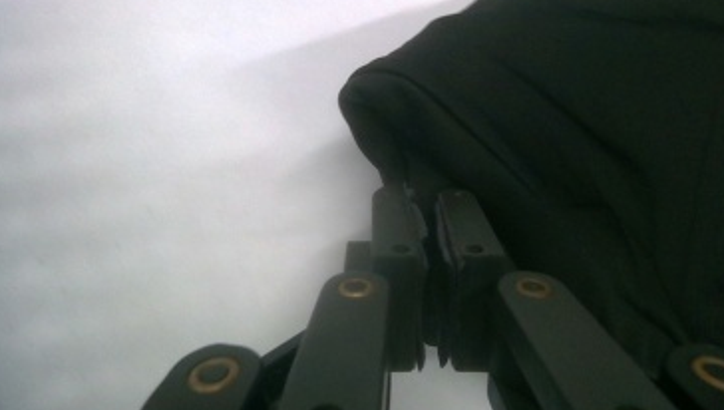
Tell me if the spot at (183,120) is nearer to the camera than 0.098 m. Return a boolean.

False

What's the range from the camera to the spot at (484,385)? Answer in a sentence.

I'd say 0.136 m.

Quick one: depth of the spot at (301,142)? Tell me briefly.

Looks like 0.134 m.

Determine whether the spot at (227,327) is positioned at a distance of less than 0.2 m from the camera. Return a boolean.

True

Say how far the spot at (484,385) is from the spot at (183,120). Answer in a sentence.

I get 0.122 m.

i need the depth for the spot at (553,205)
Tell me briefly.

Roughly 0.130 m from the viewpoint.

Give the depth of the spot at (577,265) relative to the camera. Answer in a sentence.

It's 0.124 m away.

